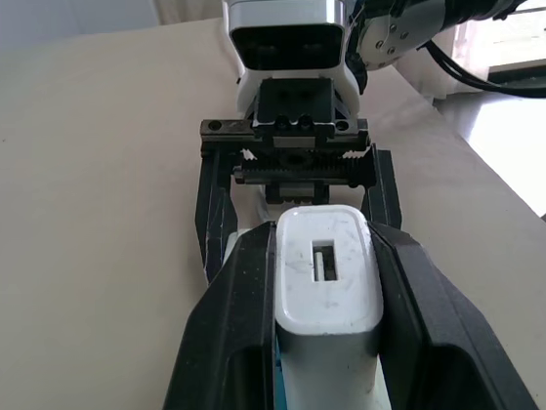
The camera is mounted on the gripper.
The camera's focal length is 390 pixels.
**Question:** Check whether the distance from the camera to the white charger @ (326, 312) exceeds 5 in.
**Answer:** no

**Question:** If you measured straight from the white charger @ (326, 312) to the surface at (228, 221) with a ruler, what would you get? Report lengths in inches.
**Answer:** about 3.7 in

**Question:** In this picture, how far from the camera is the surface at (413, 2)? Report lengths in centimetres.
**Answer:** about 23.2 cm

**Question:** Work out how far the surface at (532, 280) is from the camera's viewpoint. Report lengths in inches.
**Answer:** about 6.5 in

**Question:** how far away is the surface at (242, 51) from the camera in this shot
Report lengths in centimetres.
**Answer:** about 13.9 cm

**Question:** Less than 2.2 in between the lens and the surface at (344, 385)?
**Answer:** no

